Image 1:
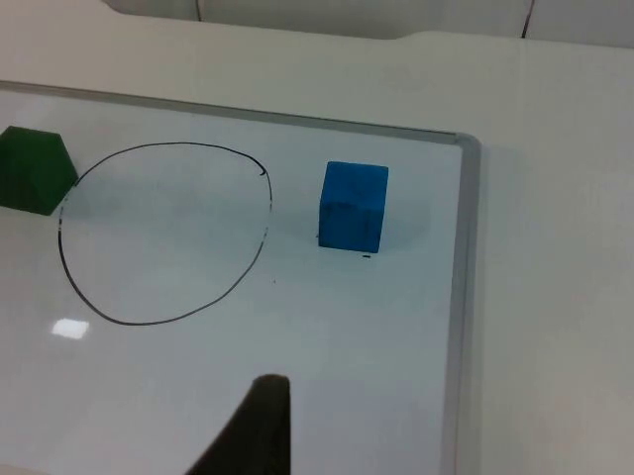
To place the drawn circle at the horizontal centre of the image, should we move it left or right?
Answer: right
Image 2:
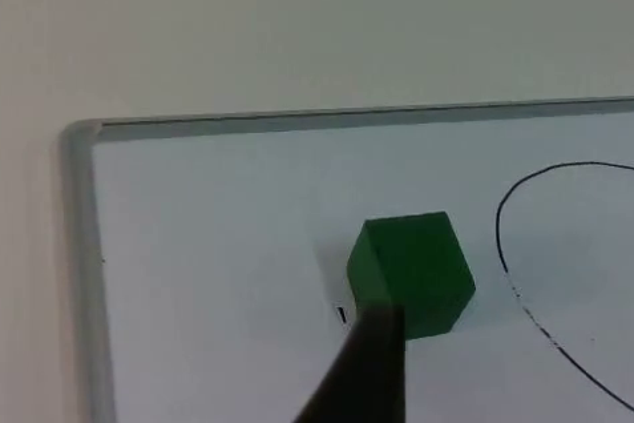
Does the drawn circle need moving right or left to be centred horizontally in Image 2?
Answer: left
